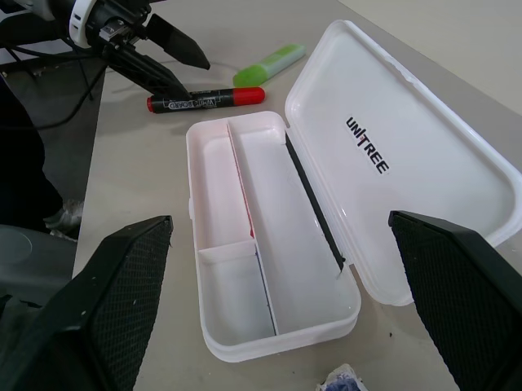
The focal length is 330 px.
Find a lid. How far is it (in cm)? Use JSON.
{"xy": [381, 147], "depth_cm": 18.6}
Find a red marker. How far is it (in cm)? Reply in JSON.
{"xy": [232, 97], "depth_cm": 32.9}
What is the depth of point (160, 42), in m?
0.350
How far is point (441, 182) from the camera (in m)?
0.150
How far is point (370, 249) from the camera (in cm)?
18.1
